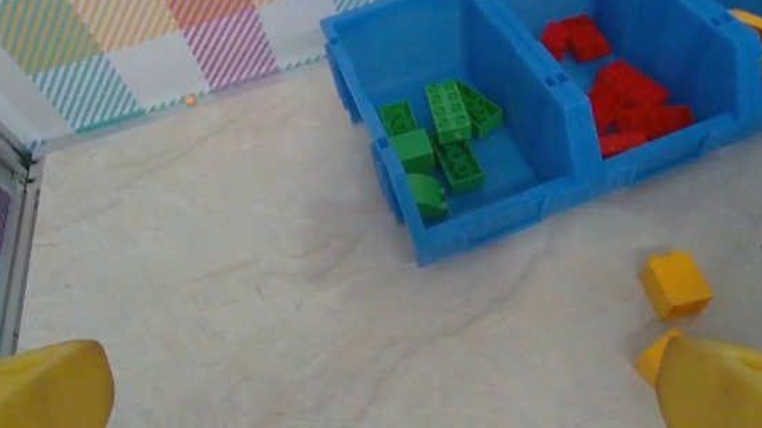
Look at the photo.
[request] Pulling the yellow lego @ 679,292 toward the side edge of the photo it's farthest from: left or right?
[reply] left
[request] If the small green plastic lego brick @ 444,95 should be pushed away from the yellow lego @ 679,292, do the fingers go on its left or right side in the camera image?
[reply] right
